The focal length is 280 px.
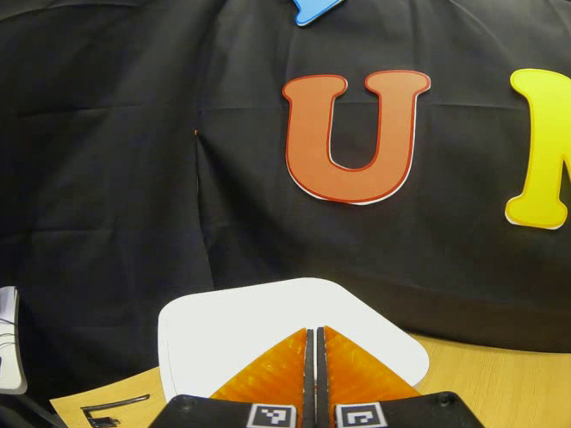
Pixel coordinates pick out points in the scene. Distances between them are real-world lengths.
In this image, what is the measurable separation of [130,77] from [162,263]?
581 mm

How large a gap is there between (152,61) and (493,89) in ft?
2.588

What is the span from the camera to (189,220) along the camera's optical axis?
732mm

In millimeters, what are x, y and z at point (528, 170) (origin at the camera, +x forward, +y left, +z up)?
(299, -372, 81)

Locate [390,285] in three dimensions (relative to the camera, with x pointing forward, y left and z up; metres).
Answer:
(0.486, -0.199, -0.157)

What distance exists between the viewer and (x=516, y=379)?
299 millimetres

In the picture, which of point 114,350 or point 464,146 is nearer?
point 464,146

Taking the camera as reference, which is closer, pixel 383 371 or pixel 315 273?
pixel 383 371

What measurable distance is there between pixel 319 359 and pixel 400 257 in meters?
0.405

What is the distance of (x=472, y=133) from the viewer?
350 mm

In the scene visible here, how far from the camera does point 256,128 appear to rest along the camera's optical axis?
0.593 meters

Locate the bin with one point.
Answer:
(252, 330)

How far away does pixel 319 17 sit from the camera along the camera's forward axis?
1.603 ft

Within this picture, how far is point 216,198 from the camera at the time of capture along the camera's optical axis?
2.304ft

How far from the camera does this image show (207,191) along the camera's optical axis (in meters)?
0.710

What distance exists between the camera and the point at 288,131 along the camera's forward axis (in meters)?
0.555

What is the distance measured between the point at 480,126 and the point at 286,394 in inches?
18.41

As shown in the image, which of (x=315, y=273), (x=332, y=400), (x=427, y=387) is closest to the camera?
(x=332, y=400)
